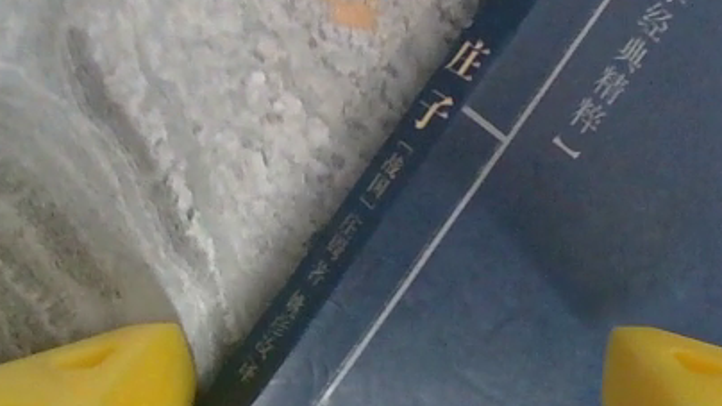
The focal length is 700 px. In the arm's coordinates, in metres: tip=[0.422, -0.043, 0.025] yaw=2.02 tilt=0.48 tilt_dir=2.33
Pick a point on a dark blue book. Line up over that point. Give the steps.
Dark blue book: pixel (681, 129)
Where the gripper would land: (392, 367)
Offset right in the image ≈ 0.043 m
Offset up in the image ≈ 0.028 m
Image right, in the arm's axes = (cos(yaw), sin(yaw)) = (cos(2.02), sin(2.02)) = (-0.434, 0.901)
Image up, in the arm's axes = (-sin(yaw), cos(yaw)) = (-0.901, -0.434)
Move = offset right * image right + offset up * image up = 0.043 * (-0.434, 0.901) + 0.028 * (-0.901, -0.434) = (-0.044, 0.027) m
Goal = tip + move = (0.422, -0.043) + (-0.044, 0.027) = (0.378, -0.016) m
Distance to move = sqrt((-0.044)^2 + 0.027^2) = 0.052 m
Lined up before the move (within 0.02 m)? 0.052 >= 0.02, so no
